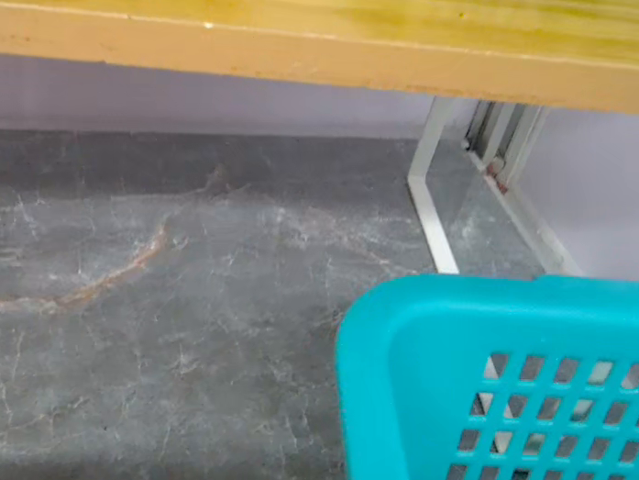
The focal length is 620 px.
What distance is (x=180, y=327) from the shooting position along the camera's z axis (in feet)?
0.955

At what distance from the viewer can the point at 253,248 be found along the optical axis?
13.58 inches

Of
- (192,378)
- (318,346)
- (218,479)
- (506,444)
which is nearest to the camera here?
(506,444)

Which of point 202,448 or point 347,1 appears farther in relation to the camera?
point 202,448

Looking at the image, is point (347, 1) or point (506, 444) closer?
point (347, 1)

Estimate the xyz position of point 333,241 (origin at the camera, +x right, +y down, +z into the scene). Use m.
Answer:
(0.005, 0.002, 0.362)

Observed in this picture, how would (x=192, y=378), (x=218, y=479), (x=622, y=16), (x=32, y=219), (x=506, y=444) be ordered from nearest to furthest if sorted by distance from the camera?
(x=622, y=16) → (x=506, y=444) → (x=218, y=479) → (x=192, y=378) → (x=32, y=219)

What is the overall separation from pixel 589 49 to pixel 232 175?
25.6cm

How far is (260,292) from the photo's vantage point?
319mm

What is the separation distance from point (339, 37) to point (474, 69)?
34mm

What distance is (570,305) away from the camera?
0.611 ft

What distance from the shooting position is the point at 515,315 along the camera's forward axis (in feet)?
0.594

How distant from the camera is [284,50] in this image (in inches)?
5.94

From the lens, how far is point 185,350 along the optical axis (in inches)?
11.08

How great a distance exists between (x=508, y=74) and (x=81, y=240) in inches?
9.40

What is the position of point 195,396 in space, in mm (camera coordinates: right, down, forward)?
(-55, 64, 262)

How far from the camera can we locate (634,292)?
0.195m

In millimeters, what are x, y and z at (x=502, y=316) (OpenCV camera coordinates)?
(49, 20, 180)

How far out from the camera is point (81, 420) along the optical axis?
0.241 m

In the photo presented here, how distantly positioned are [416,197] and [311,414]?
7.05 inches

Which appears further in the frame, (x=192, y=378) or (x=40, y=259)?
(x=40, y=259)

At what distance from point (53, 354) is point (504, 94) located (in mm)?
209
